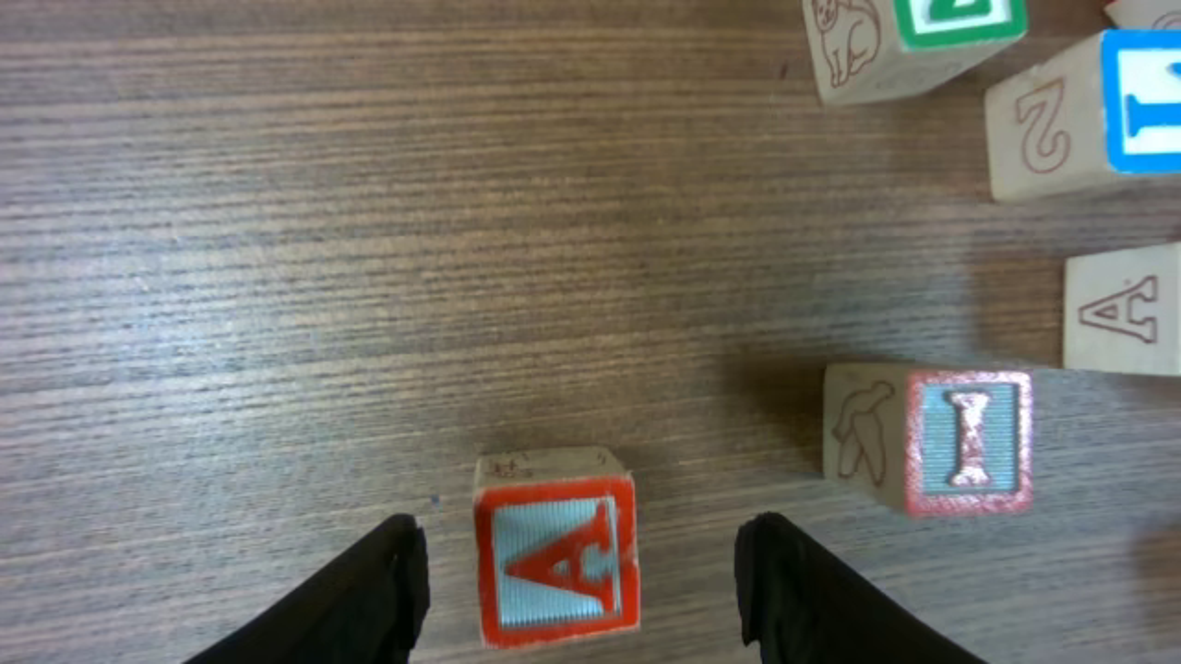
The estimated depth of the cube located at [929, 426] from the camera is 12.1 cm.
A grasp on the cube located at [929, 426] requires a jaw opening of about 3.0 cm.
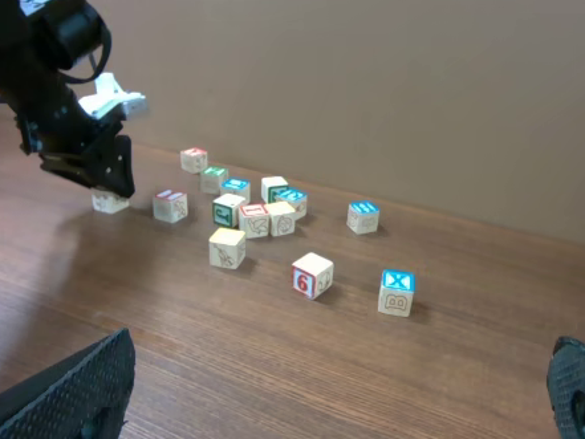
The estimated depth of the cube located at [312, 267] from the camera is 41.3 cm.
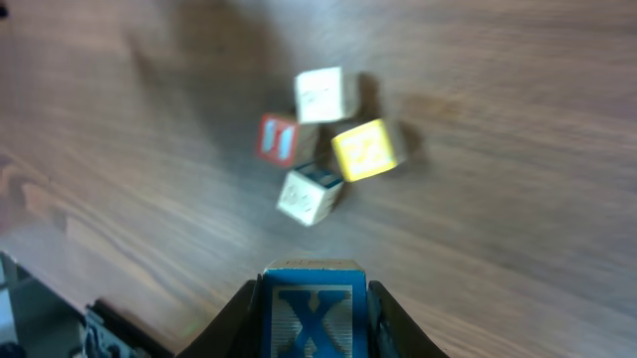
The estimated depth of the yellow cube from the camera is 18.6 cm.
